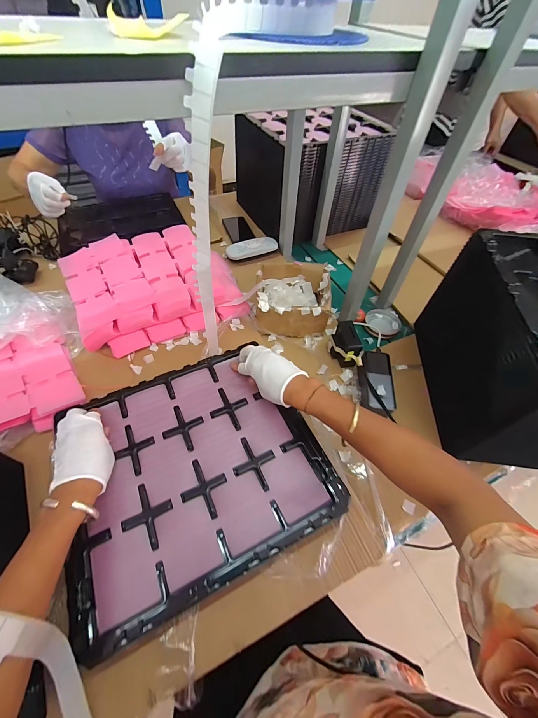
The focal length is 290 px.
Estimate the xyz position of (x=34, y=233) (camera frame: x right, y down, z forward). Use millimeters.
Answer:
(-680, -363, 839)

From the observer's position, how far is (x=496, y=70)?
1.350 ft

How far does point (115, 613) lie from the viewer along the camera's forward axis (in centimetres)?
34.5

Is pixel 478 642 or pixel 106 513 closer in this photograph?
pixel 478 642

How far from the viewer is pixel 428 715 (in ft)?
0.751

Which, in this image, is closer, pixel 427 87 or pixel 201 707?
pixel 427 87

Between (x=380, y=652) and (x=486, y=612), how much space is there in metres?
0.322

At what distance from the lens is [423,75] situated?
367 mm

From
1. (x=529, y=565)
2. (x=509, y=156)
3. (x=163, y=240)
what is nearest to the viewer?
(x=529, y=565)

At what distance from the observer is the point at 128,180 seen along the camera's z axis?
3.399 ft

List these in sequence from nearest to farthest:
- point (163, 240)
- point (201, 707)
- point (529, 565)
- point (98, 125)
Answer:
point (529, 565)
point (201, 707)
point (163, 240)
point (98, 125)

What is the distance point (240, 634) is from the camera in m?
0.377

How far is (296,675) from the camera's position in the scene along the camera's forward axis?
0.451m

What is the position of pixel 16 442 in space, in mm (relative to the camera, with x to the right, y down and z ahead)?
(-427, 140, 491)

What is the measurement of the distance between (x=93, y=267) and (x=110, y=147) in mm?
577

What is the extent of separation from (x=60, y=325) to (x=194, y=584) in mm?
588

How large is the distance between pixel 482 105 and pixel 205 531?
74.8 centimetres

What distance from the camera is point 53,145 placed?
0.960 meters

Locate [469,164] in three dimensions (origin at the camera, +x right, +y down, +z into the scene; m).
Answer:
(0.799, -0.777, 1.158)

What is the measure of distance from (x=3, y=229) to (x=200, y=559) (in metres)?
0.985

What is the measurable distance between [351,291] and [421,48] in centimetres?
37.2

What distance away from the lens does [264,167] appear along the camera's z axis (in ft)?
3.308

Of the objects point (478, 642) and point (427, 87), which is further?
point (427, 87)
